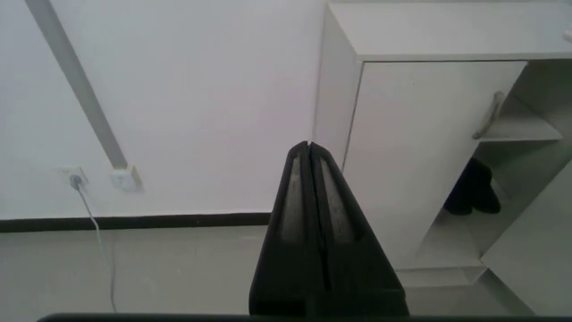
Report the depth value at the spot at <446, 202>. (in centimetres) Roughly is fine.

about 72 centimetres

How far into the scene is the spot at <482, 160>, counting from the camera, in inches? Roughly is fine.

about 33 inches

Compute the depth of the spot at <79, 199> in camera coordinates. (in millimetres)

about 935 millimetres

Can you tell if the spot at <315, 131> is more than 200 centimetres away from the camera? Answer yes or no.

no

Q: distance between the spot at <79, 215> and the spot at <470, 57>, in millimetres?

about 1165 millimetres

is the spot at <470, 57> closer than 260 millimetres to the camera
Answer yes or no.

no

